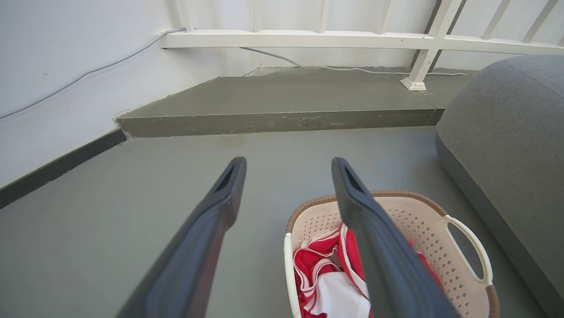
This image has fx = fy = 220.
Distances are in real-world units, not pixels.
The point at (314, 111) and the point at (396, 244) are 0.633 m apart.
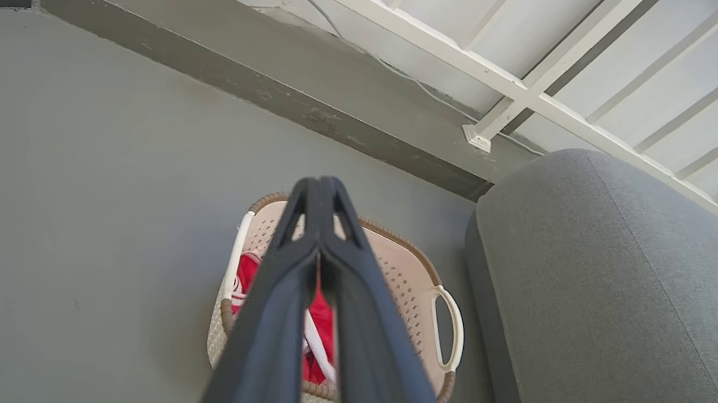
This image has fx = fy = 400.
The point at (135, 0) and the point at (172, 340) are 0.607 m apart.
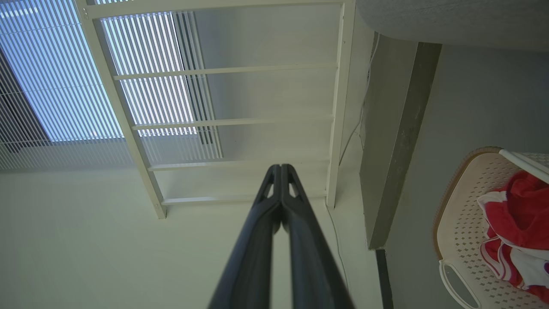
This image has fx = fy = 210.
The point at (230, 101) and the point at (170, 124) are 0.294 m apart.
